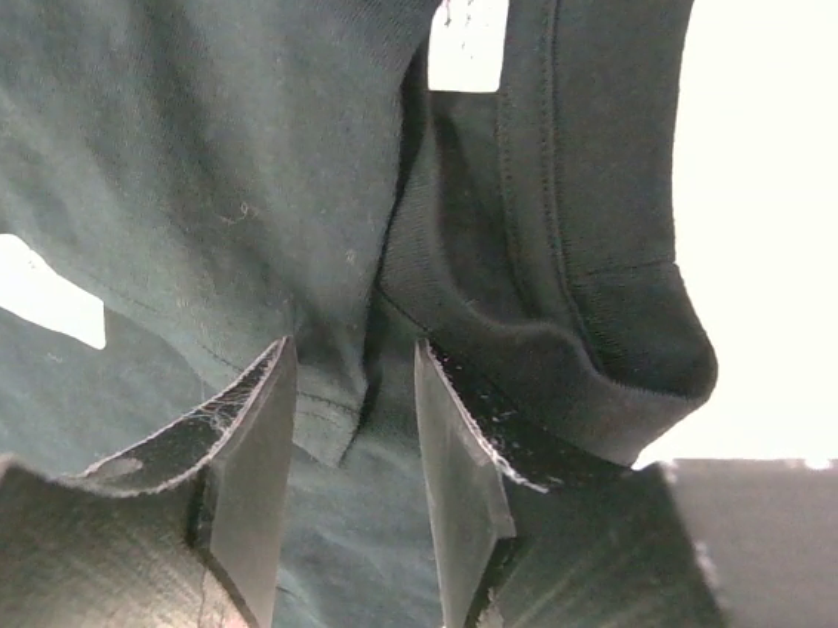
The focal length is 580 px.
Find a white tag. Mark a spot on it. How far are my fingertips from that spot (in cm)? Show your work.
Where the fingertips would meet: at (354, 355), depth ≈ 14.9 cm
White tag: at (468, 31), depth ≈ 11.8 cm
Ahead = object depth − fingertip depth = 11.8 − 14.9 = -3.1 cm
Right of the fingertips ≈ 2.4 cm
Down from the fingertips ≈ -7.0 cm
Total distance = √(ahead² + right² + down²) = √((-3.1)² + 2.4² + (-7.0)²) = 8.0 cm
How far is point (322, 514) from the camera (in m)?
0.184
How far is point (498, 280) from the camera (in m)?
0.137
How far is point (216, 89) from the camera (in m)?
0.138
